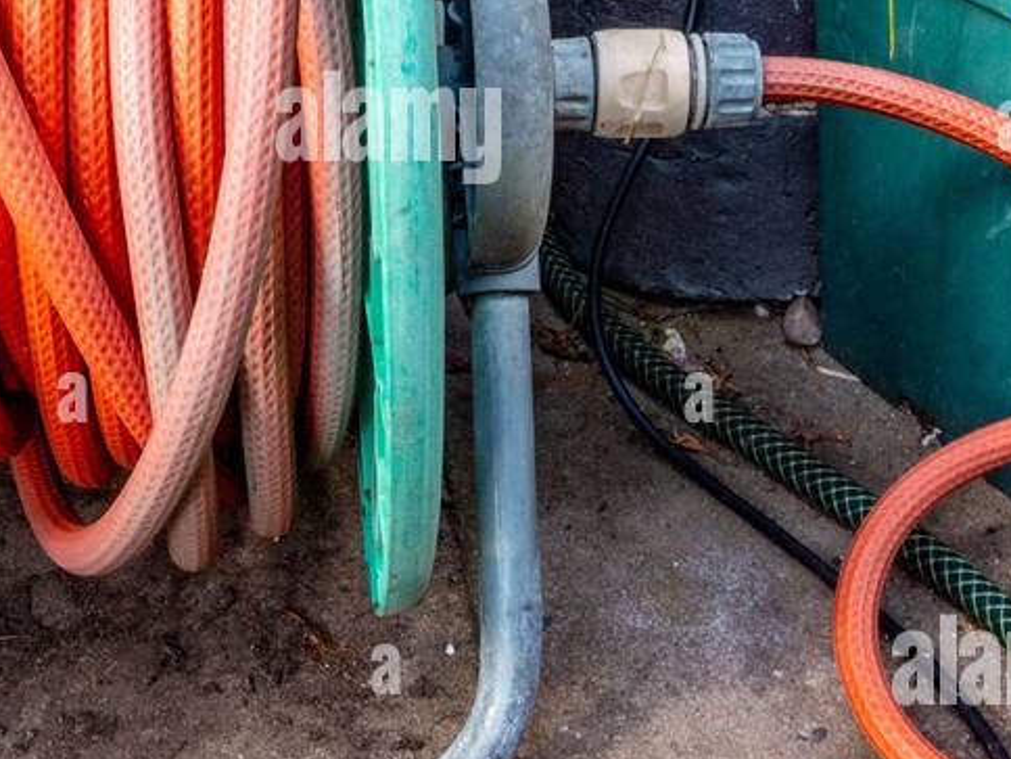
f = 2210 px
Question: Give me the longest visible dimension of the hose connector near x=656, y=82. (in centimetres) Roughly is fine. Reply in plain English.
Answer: 6 cm or so.

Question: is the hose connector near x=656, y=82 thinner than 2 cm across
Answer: Nope.

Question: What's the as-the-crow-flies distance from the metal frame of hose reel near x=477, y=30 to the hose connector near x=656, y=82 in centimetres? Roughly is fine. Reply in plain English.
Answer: Straight line: 8 cm.

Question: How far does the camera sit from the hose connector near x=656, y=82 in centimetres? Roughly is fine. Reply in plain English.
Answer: I'd say 69 cm.

